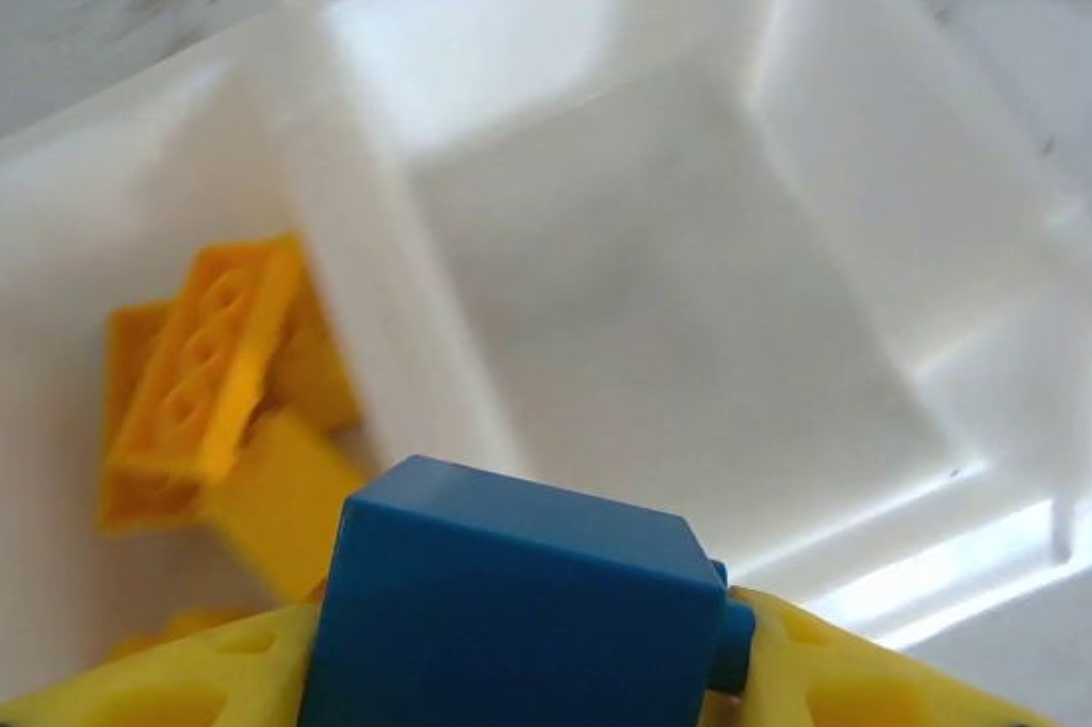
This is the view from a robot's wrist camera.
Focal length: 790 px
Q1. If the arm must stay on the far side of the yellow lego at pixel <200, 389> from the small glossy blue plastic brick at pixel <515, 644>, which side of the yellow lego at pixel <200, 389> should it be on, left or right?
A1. left

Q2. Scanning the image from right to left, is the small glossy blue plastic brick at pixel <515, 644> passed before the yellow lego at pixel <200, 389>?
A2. yes

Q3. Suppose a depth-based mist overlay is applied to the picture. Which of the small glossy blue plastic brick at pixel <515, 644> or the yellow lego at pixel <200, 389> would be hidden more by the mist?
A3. the yellow lego

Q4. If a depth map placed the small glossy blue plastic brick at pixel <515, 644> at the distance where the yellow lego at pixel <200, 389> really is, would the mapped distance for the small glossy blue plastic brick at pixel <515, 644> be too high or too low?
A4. too high

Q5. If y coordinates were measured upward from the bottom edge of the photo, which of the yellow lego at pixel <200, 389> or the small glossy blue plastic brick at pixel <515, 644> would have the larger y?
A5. the yellow lego

